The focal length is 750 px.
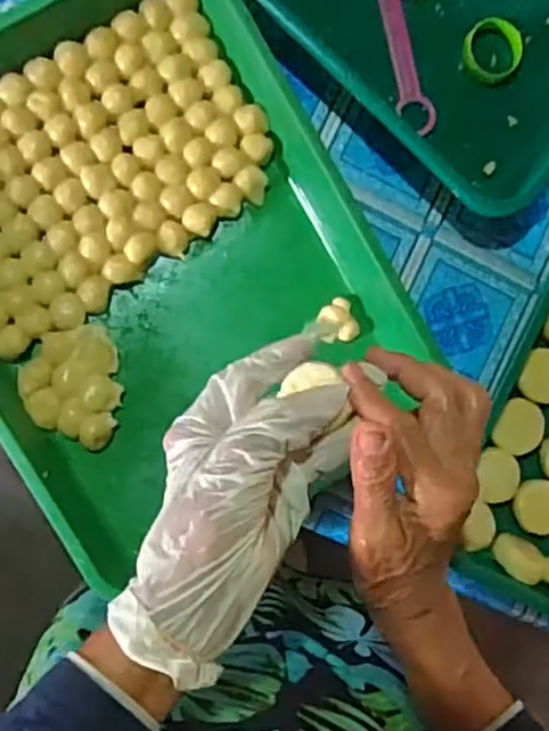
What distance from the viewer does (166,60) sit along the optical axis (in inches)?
20.57

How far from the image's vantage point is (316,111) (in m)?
0.544

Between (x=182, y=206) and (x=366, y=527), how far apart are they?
0.874 feet

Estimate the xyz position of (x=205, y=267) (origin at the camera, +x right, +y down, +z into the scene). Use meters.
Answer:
(-0.048, -0.069, 0.535)

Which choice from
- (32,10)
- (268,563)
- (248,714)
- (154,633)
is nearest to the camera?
(154,633)

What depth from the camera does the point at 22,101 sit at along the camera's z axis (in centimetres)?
51.3

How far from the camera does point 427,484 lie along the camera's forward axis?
0.373 m

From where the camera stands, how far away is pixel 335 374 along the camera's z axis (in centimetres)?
40.0

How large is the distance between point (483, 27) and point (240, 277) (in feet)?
0.817

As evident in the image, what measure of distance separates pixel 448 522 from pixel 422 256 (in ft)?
0.773

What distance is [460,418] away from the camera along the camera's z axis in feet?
1.311

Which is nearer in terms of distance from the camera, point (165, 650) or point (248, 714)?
point (165, 650)

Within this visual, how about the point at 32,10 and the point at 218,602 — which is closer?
the point at 218,602

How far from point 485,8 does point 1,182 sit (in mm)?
364

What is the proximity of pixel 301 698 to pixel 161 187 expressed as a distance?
35.3cm

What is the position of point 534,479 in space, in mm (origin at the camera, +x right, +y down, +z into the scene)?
(189, 83, 530)

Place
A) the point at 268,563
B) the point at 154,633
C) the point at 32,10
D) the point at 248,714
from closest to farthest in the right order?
the point at 154,633 → the point at 268,563 → the point at 248,714 → the point at 32,10

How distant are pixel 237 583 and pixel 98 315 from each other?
24.0 centimetres

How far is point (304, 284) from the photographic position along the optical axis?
54.6cm

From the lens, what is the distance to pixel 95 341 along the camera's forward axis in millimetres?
507

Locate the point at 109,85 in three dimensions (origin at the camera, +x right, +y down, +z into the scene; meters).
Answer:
(-0.110, -0.187, 0.520)

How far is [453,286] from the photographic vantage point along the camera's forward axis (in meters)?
0.547

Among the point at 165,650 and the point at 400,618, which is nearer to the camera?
the point at 165,650
